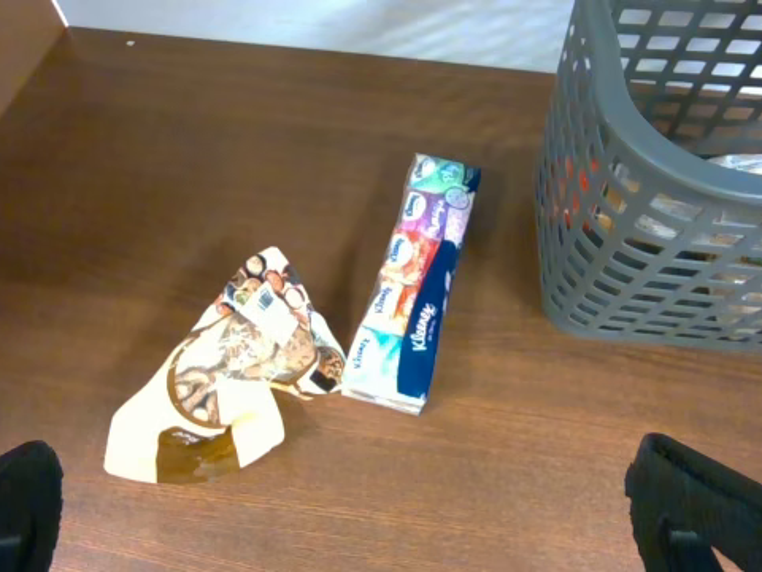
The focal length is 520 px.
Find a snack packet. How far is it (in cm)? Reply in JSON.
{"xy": [196, 426], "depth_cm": 42.5}
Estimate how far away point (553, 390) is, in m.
0.485
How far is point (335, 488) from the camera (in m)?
0.442
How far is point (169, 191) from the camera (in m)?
0.602
